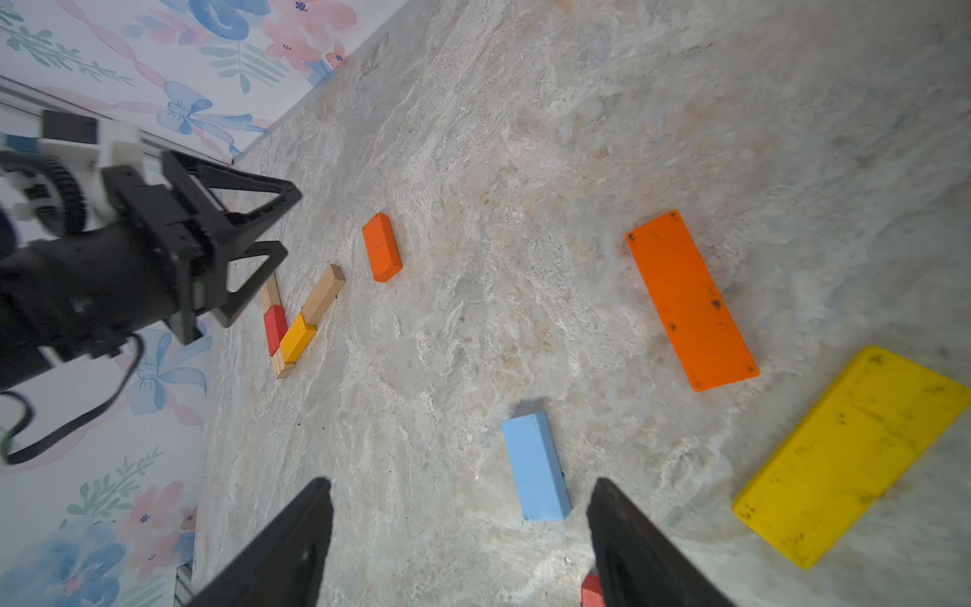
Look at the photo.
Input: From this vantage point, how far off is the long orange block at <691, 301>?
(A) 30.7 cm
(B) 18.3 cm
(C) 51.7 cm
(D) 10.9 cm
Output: (B) 18.3 cm
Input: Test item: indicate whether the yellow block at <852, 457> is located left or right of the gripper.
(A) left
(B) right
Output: (B) right
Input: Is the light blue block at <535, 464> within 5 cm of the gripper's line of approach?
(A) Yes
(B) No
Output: (B) No
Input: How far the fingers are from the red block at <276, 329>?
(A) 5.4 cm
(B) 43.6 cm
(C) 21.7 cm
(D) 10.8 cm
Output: (B) 43.6 cm
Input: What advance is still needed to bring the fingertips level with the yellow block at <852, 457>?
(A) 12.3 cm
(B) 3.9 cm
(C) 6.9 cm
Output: (B) 3.9 cm
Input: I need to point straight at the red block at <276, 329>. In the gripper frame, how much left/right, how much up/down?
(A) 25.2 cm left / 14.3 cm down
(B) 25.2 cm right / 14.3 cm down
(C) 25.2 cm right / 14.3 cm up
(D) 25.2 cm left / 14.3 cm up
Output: (A) 25.2 cm left / 14.3 cm down
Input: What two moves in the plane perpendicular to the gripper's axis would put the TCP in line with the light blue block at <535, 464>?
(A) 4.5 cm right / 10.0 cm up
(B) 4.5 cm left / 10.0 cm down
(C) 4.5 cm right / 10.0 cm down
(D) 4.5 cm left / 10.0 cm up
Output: (C) 4.5 cm right / 10.0 cm down
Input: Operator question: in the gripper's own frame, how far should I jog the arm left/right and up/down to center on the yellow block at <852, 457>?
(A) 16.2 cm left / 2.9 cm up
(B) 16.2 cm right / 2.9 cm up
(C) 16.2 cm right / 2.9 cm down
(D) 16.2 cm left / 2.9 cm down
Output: (C) 16.2 cm right / 2.9 cm down
